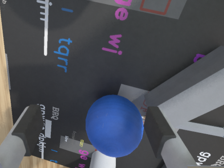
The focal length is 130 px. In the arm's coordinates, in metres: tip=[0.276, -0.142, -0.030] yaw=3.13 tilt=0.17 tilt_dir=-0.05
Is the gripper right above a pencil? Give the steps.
Pencil: at (206, 129)
Going straight down, the gripper lands at: (102, 81)
Gap right in the image ≈ 0.112 m
Gap up in the image ≈ -0.039 m
Image right, in the arm's axes = (cos(yaw), sin(yaw)) = (cos(3.13), sin(3.13)) = (-1.000, 0.012)
Image up, in the arm's axes = (-sin(yaw), cos(yaw)) = (-0.012, -1.000)
Move = gap right × image right + gap up × image up = 0.112 × (-1.000, 0.012) + (-0.039) × (-0.012, -1.000) = (-0.112, 0.040) m
Target = tip + move = (0.276, -0.142) + (-0.112, 0.040) = (0.164, -0.102) m
Length of the move = √((-0.112)² + 0.040²) = 0.119 m
Lined up (within 0.02 m)? 0.119 ≥ 0.02, so no
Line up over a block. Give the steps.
Block: at (197, 87)
Going straight down, the gripper lands at: (102, 81)
Gap right in the image ≈ 0.079 m
Gap up in the image ≈ 0.018 m, ignoring height (the point only appears below the landing spot because of the viewpoint)
Image right, in the arm's axes = (cos(yaw), sin(yaw)) = (cos(3.13), sin(3.13)) = (-1.000, 0.012)
Image up, in the arm's axes = (-sin(yaw), cos(yaw)) = (-0.012, -1.000)
Move = gap right × image right + gap up × image up = 0.079 × (-1.000, 0.012) + 0.018 × (-0.012, -1.000) = (-0.079, -0.017) m
Target = tip + move = (0.276, -0.142) + (-0.079, -0.017) = (0.197, -0.159) m
Length of the move = √((-0.079)² + (-0.017)²) = 0.081 m
Already lined up (within 0.02 m)? 0.081 ≥ 0.02, so no
